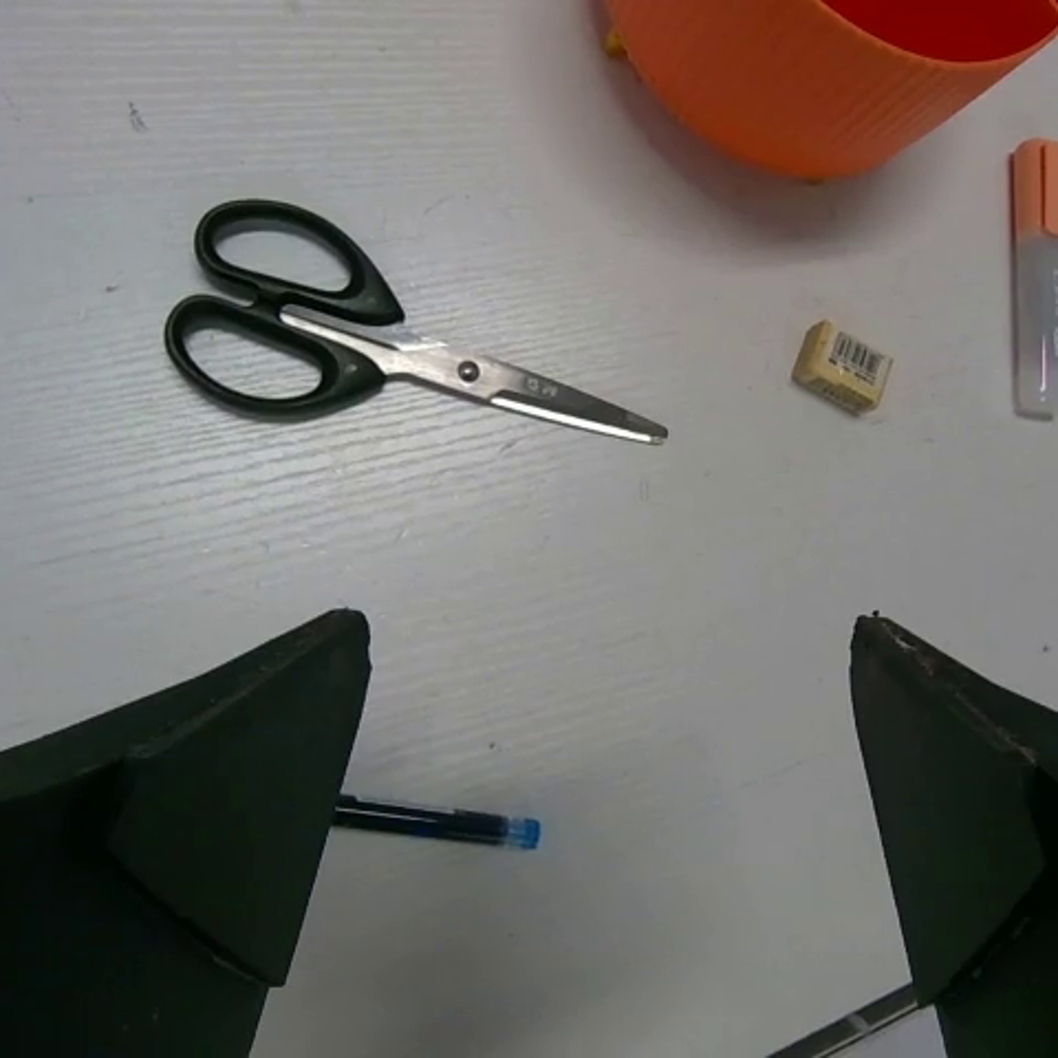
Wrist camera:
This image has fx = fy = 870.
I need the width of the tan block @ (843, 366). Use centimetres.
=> 2.5 centimetres.
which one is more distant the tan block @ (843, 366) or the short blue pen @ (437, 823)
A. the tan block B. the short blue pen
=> A. the tan block
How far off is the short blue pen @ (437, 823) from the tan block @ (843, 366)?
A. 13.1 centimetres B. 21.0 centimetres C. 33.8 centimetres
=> B. 21.0 centimetres
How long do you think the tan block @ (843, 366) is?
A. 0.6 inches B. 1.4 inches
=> B. 1.4 inches
